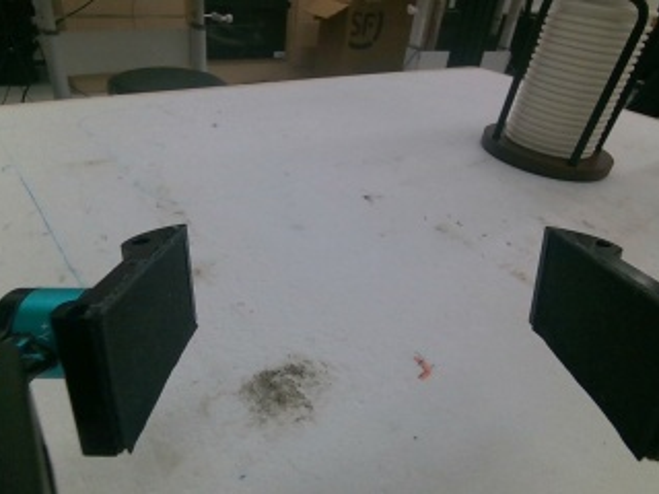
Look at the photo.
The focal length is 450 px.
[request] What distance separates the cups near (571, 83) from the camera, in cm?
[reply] Maybe 33.2 centimeters.
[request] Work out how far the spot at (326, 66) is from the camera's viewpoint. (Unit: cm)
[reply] Its depth is about 268.7 centimeters.
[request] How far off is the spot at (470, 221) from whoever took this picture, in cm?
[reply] About 27.7 centimeters.
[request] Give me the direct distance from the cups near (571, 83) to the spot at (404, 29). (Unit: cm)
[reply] ~252.4 centimeters
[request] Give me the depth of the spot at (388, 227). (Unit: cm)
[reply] 25.9 centimeters, roughly.
